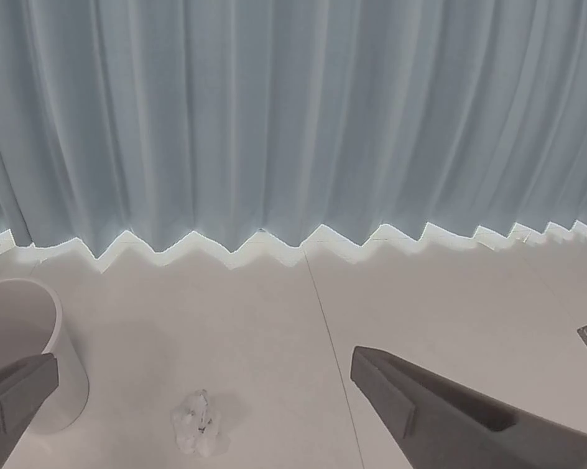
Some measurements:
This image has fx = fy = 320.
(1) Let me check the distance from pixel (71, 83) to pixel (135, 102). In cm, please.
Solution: 15 centimetres
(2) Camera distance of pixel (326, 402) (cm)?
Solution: 60 centimetres
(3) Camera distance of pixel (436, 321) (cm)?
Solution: 76 centimetres
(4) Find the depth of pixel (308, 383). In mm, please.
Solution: 621 millimetres
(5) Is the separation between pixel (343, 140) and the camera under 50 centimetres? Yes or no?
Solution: no
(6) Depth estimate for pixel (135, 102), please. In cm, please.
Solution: 60 centimetres
